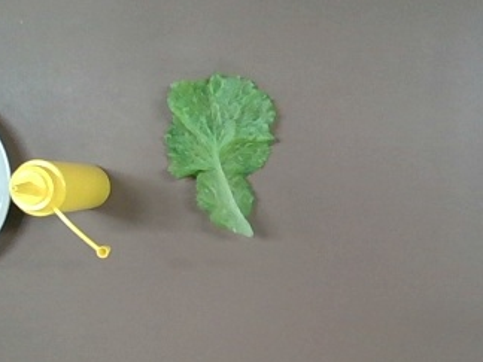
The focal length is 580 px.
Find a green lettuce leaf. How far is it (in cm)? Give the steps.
Location: (219, 137)
Edges: (213, 221), (223, 76)
Size in the image = √((223 - 213)² + (221 - 76)²) = 145 px
Real size ≈ 15.1 cm
Depth = focal length · real size / size in the image = 580 · 15.1 / 145 = 60.4 cm
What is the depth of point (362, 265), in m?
0.619
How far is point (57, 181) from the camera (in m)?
0.483
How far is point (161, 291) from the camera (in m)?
0.636
